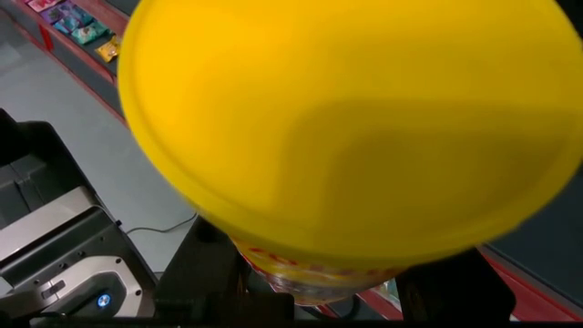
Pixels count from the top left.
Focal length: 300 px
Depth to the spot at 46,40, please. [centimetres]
168.2 cm
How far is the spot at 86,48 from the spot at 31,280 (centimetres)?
99.1 cm
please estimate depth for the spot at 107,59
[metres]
1.073 m
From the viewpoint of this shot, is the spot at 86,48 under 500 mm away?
No
